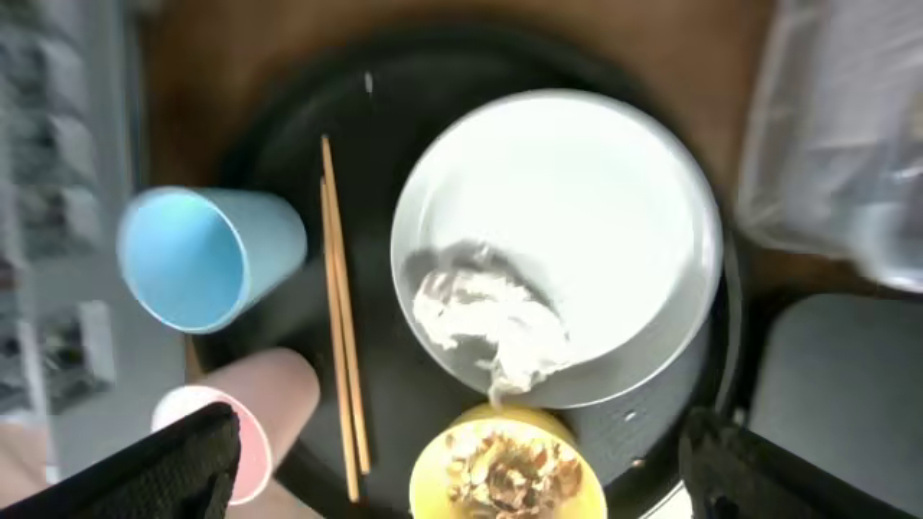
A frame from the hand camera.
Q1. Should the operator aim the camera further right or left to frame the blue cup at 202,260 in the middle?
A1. left

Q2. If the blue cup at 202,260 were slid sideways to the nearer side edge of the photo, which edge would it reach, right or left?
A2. left

